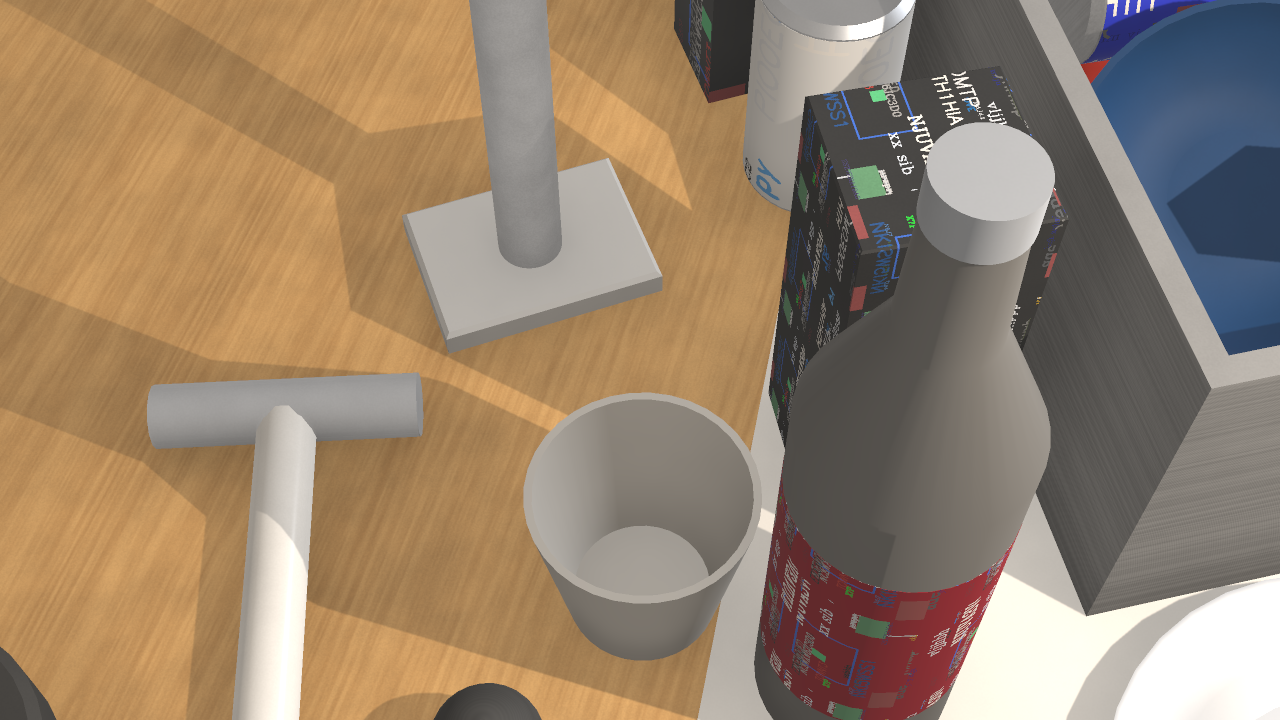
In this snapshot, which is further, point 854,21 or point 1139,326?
point 854,21

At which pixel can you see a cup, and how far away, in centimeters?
[642, 518], 66.4 centimeters

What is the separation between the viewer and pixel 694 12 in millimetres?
777

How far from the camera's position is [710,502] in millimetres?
635

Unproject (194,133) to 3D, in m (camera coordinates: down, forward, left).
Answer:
(-0.109, 0.787, 0.214)

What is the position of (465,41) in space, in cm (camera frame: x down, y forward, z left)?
(-15.9, 82.0, 8.7)

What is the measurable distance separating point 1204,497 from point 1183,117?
0.178 meters

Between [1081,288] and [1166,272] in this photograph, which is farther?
[1081,288]

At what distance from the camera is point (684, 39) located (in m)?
0.809

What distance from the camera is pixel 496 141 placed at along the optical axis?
2.158 ft

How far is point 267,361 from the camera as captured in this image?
0.716m

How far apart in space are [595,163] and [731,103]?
3.29 inches

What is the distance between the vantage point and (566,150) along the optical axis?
781 mm

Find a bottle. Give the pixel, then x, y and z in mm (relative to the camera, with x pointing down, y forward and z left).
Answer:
(911, 455), at (26, 447, -74)

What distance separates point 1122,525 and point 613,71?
0.349 metres

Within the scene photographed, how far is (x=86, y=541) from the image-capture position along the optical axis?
669 millimetres

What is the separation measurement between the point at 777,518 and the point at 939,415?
10.5 centimetres

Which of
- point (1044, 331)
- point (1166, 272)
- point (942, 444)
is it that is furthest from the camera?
point (1044, 331)

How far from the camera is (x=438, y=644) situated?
644mm
